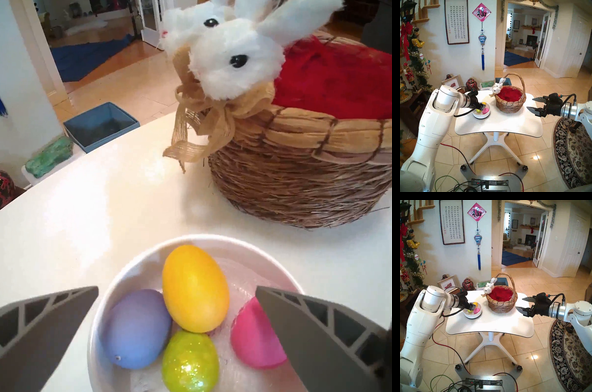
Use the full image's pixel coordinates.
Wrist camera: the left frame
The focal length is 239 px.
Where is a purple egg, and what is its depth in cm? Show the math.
Location: (135, 329)
Endpoints: (121, 366), (152, 289)
Apparent size = √((152 - 121)² + (366 - 289)²) = 83 px
Actual size ≈ 4.9 cm
Depth = focal length · actual size / apparent size = 239 · 4.9 / 83 = 14.1 cm
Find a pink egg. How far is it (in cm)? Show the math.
Location: (253, 341)
Endpoints: (239, 310), (267, 368)
Apparent size = √((267 - 239)² + (368 - 310)²) = 64 px
Actual size ≈ 3.7 cm
Depth = focal length · actual size / apparent size = 239 · 3.7 / 64 = 13.8 cm
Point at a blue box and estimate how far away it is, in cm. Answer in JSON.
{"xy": [99, 126], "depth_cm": 146.5}
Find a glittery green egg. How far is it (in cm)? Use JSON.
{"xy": [190, 368], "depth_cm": 12.6}
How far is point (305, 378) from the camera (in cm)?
7.2
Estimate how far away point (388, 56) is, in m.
0.179
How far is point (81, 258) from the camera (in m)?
0.238
